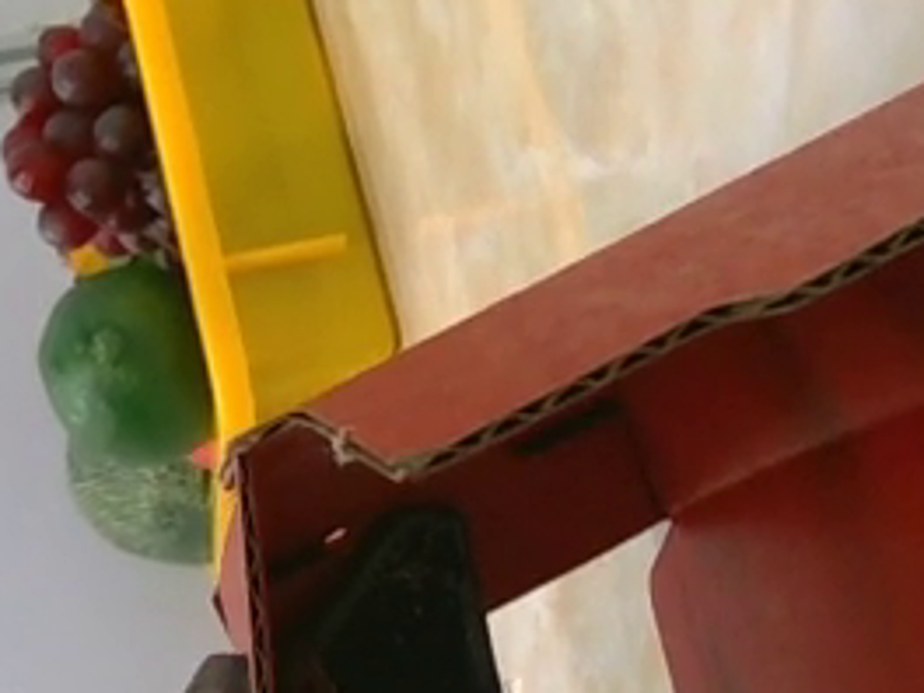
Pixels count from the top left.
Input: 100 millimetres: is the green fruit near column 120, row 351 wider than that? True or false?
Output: false
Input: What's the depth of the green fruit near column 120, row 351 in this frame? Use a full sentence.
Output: In camera coordinates, the green fruit near column 120, row 351 has a depth of 425 millimetres.
